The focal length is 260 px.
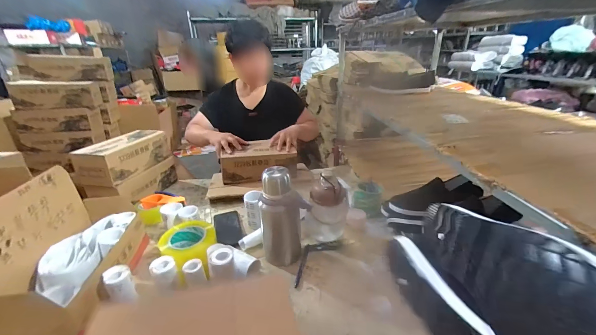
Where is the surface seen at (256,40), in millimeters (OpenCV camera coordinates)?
(-175, -534, 1105)

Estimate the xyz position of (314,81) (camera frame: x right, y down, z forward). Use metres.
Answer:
(0.164, -0.834, 2.562)

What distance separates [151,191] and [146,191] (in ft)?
0.081

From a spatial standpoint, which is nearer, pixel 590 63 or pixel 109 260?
pixel 109 260

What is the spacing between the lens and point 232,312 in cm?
43.3

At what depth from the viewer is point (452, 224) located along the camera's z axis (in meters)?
0.305

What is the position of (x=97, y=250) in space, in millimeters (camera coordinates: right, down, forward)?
(-448, 185, 590)

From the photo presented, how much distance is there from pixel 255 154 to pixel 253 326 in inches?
28.22

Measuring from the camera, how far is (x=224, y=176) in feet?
3.374

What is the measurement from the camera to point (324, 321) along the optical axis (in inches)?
20.89

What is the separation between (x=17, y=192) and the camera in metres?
0.530

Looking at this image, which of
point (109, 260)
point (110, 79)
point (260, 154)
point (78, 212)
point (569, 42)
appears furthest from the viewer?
point (569, 42)

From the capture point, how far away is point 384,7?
0.852 m

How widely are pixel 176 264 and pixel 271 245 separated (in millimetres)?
214

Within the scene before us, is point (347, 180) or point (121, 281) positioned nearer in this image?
point (121, 281)

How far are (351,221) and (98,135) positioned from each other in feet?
4.732

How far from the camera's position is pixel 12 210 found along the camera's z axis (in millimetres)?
514

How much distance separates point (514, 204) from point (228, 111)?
1.242 m

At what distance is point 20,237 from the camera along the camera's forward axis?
0.528m

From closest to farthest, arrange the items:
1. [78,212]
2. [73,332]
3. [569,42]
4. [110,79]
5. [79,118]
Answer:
[73,332], [78,212], [79,118], [110,79], [569,42]

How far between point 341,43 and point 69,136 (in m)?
1.468

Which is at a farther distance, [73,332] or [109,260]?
[109,260]

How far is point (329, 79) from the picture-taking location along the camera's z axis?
2.257 m
